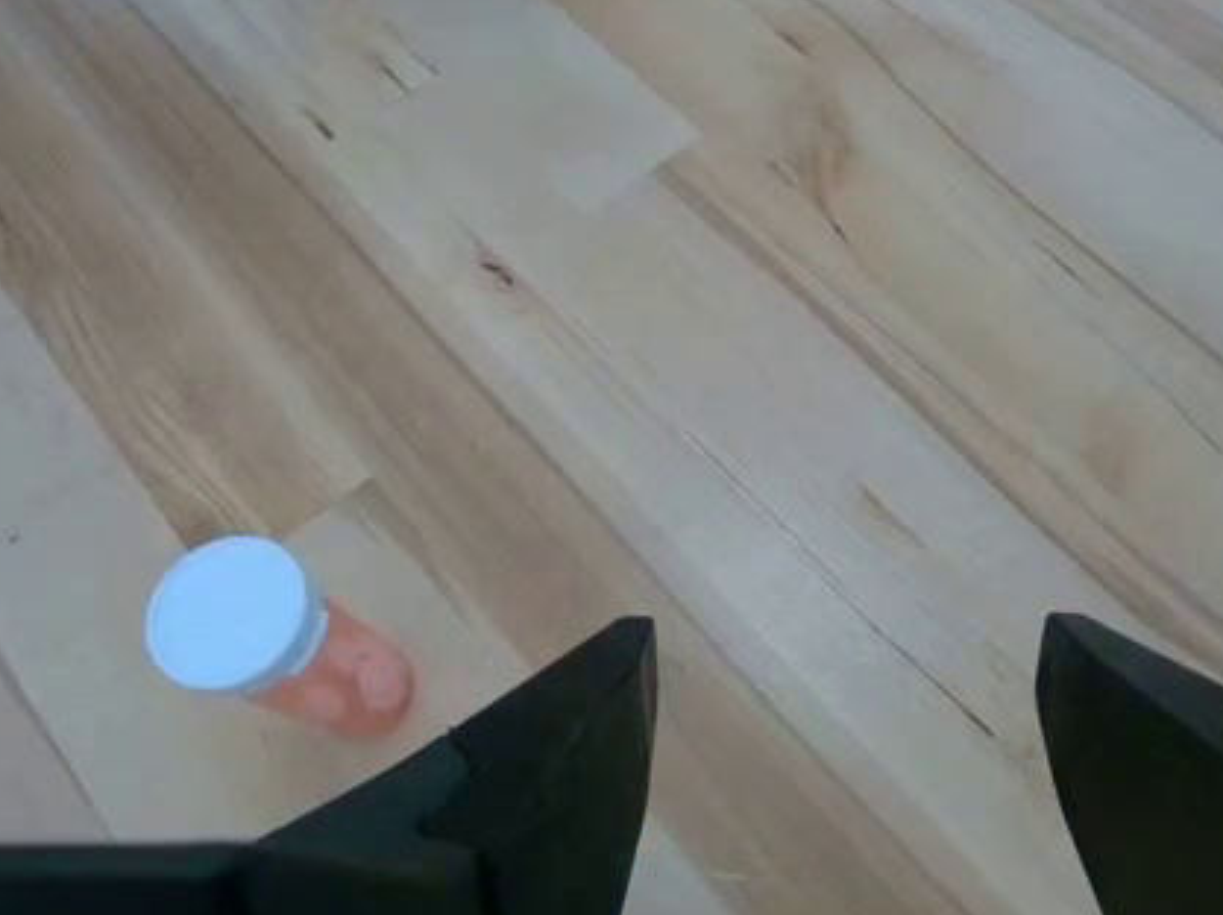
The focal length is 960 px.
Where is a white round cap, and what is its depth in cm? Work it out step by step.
Pixel: (233, 611)
Edges: (152, 658), (309, 579)
Span in pixels = √((309 - 152)² + (658 - 579)²) = 176 px
Real span ≈ 2.7 cm
Depth = focal length × real span / span in pixels = 960 × 2.7 / 176 = 14.7 cm
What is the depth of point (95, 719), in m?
0.210
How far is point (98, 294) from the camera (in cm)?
25.4
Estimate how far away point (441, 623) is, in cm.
21.9
